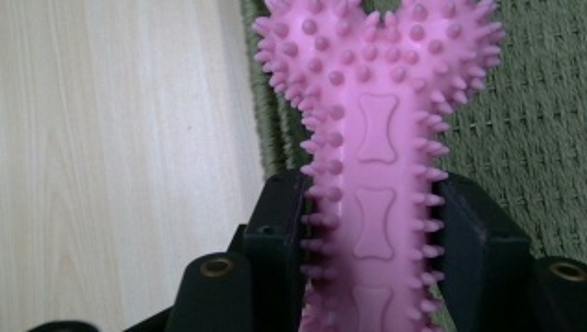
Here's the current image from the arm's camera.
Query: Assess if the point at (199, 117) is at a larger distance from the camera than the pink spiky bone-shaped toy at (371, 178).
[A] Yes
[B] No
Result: A
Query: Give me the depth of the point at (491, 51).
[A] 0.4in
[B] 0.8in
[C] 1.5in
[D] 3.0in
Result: D
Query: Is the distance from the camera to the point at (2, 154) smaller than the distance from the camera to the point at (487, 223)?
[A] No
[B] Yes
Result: A
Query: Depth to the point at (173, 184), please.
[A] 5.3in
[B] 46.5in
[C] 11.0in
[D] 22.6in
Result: C
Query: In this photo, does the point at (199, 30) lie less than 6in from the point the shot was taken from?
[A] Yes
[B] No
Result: B
